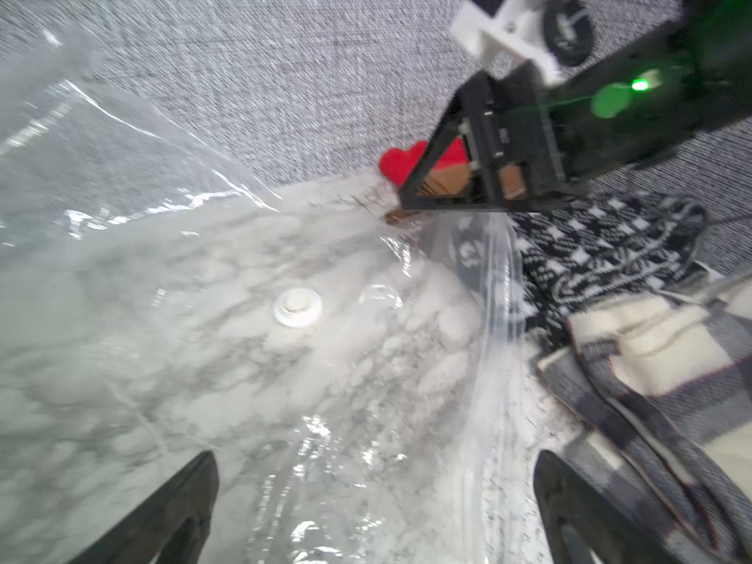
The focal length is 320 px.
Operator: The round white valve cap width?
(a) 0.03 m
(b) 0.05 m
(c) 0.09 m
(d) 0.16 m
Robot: b
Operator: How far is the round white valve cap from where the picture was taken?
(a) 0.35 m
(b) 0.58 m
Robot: a
